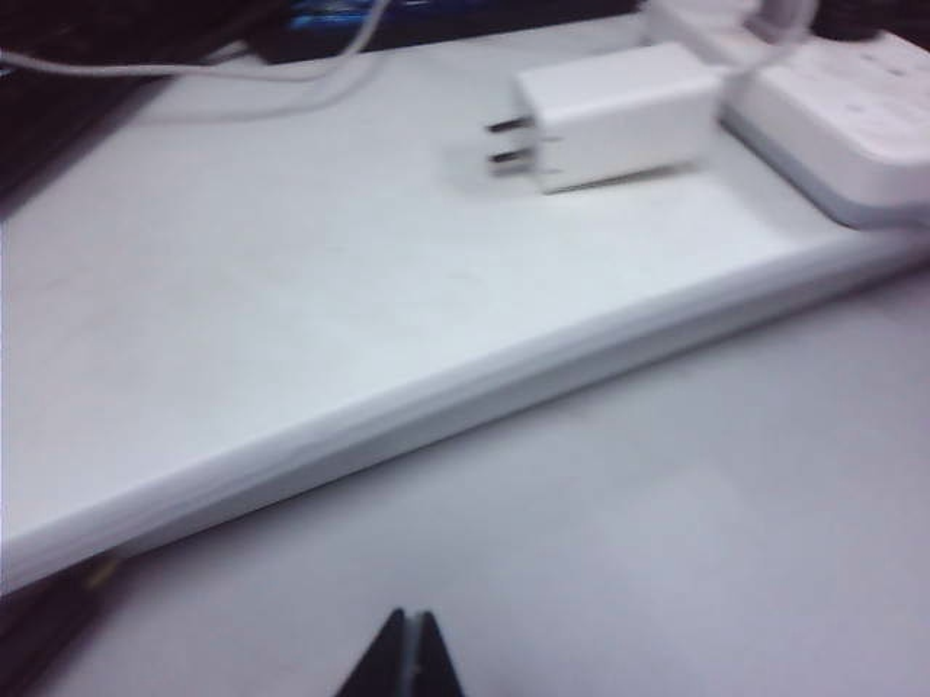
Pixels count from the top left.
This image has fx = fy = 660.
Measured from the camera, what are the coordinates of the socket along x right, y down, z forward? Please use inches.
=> (5.0, -3.3, 9.2)
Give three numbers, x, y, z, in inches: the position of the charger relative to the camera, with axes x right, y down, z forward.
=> (2.1, -3.3, 9.2)
